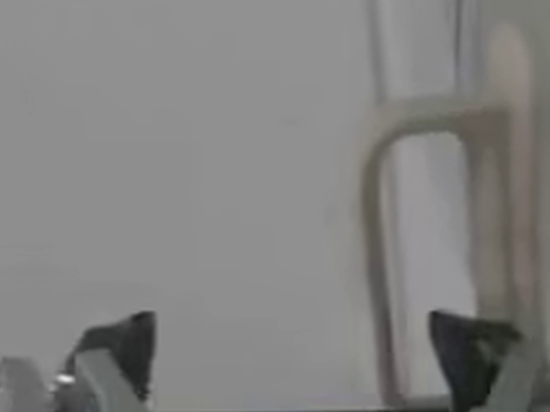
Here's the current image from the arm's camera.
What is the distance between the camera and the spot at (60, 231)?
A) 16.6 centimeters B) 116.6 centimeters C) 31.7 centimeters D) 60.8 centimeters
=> D
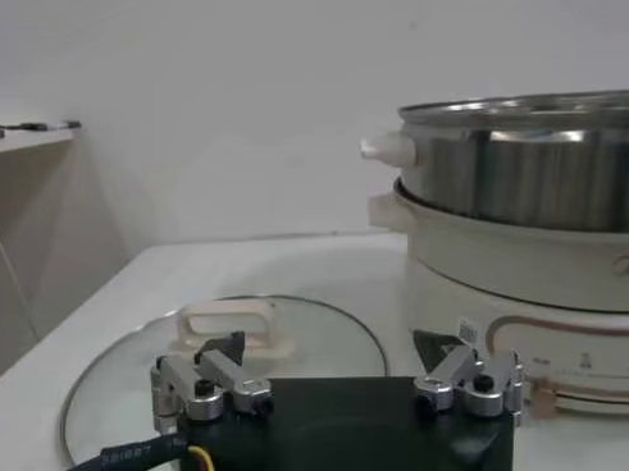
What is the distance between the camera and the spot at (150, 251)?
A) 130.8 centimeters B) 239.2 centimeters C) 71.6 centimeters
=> C
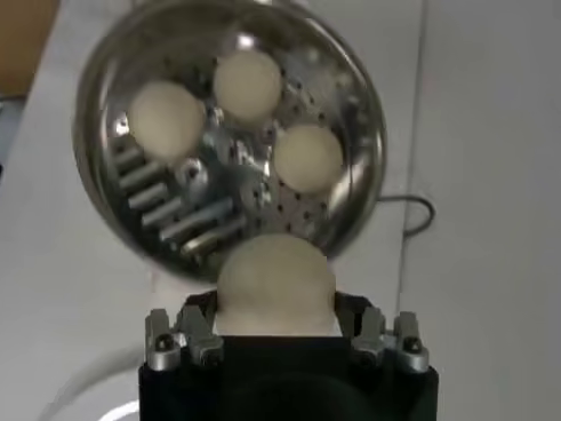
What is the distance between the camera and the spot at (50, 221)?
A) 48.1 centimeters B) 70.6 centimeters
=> A
